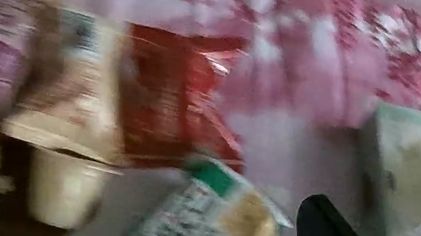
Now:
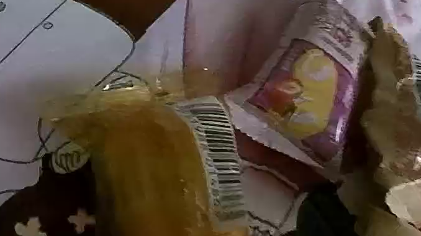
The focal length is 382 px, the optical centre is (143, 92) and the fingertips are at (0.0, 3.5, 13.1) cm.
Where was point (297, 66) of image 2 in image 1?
out of view
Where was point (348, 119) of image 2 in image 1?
[14, 79]
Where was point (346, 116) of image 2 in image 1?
[8, 77]
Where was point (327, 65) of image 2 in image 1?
out of view
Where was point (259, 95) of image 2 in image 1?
out of view
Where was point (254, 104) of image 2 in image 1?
out of view
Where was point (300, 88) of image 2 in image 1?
out of view
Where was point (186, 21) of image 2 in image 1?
out of view
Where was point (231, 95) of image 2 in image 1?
out of view
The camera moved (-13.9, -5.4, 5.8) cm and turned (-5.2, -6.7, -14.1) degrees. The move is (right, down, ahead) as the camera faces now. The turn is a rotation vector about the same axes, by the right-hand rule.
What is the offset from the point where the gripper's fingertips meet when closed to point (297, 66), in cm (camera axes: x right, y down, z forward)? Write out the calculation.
Match in image 1: out of view, so can't triangulate
Depth ≈ 15.6 cm
Right of the camera ≈ 6.7 cm
Down from the camera ≈ -1.1 cm
Offset = (right, down, depth) - fingertips = (6.7, -1.1, 15.6) - (0.0, 3.5, 13.1) = (6.7, -4.6, 2.5) cm
Would the fingertips close on that exact spot? no
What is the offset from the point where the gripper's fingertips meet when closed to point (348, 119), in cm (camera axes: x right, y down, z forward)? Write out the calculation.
Match in image 1: (14, 79)
Lens distortion: too large to triangulate
Depth ≈ 15.3 cm
Right of the camera ≈ 9.2 cm
Down from the camera ≈ 1.2 cm
Offset = (right, down, depth) - fingertips = (9.2, 1.2, 15.3) - (0.0, 3.5, 13.1) = (9.2, -2.3, 2.2) cm
Would the fingertips close on that exact spot? no
